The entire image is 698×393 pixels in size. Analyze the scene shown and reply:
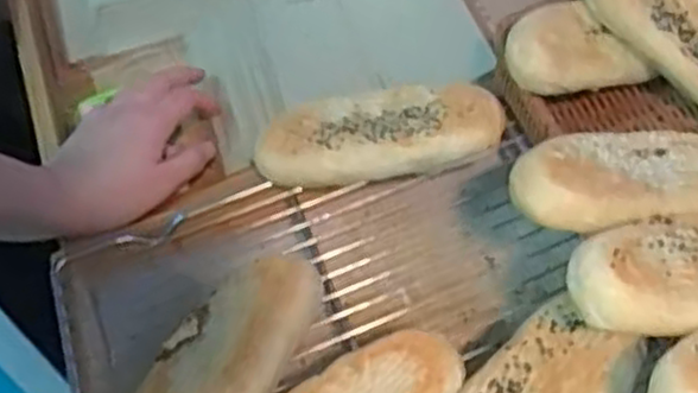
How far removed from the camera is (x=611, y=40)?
1.732ft

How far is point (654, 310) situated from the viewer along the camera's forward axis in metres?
0.384

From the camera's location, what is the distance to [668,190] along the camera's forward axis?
440 mm

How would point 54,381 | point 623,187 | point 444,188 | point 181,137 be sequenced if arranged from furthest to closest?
point 54,381 → point 181,137 → point 444,188 → point 623,187

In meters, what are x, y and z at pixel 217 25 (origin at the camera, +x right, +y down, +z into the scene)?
(-0.109, -0.144, 0.753)

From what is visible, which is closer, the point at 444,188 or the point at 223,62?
the point at 444,188

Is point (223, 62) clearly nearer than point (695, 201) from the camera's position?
No

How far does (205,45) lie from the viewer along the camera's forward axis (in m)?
0.738

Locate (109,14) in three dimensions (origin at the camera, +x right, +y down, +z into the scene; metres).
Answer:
(-0.200, -0.154, 0.769)

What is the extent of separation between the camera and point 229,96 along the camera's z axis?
2.279 ft

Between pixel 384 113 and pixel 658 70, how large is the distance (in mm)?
177

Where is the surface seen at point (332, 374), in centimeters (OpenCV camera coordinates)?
(-0.7, 9.1, 45.5)

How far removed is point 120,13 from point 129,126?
0.201 m

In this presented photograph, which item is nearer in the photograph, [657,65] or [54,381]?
[657,65]

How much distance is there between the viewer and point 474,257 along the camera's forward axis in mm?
580

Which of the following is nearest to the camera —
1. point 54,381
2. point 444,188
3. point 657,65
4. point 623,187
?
point 623,187

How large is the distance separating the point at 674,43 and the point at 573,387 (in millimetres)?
221

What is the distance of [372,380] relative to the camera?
0.452 meters

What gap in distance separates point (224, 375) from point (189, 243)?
0.465 feet

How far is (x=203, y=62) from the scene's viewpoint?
2.363ft

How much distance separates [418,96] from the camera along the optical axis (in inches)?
22.21

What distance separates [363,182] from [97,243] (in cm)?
17.3

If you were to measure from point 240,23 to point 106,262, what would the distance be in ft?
0.838
